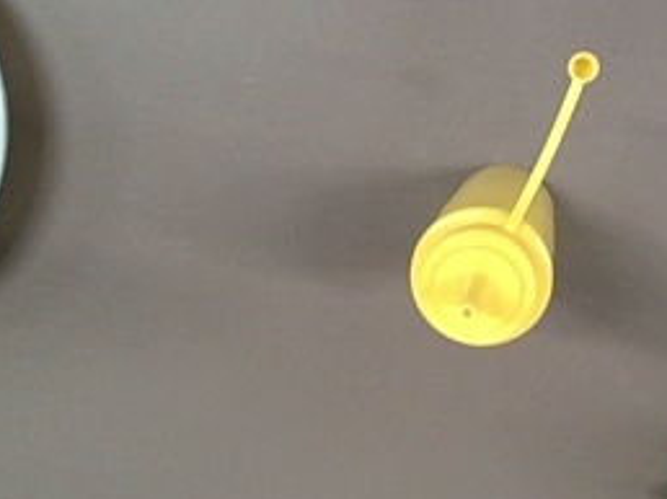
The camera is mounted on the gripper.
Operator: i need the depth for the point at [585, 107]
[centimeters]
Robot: The point at [585, 107] sits about 44.6 cm away.
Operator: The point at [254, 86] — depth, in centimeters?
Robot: 47.8 cm, roughly.
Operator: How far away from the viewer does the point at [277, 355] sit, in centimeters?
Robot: It's 50.1 cm away.
